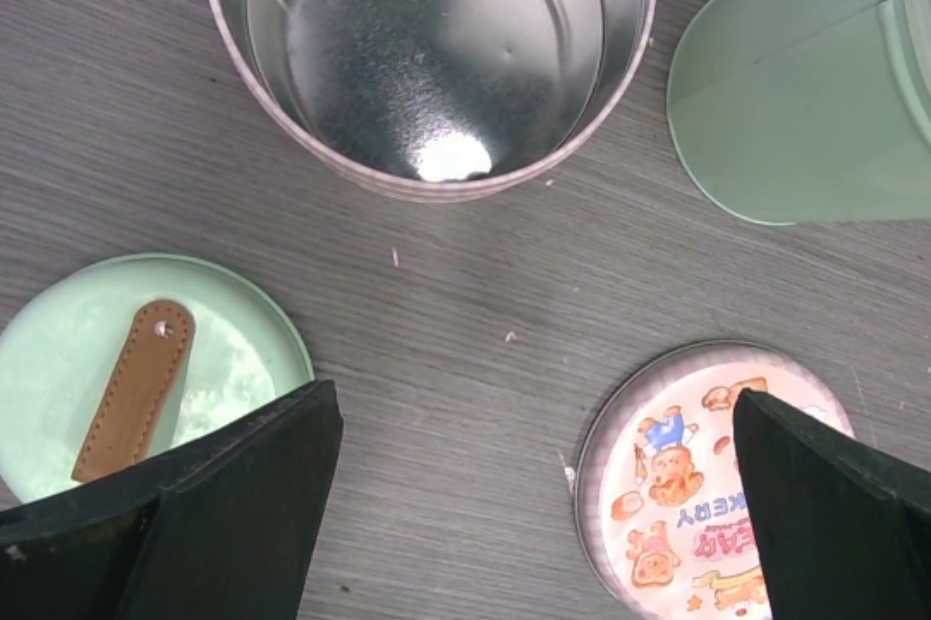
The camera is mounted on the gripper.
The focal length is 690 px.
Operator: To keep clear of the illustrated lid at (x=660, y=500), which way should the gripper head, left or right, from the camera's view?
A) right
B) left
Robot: B
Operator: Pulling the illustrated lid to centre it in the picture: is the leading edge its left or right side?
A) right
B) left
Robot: B
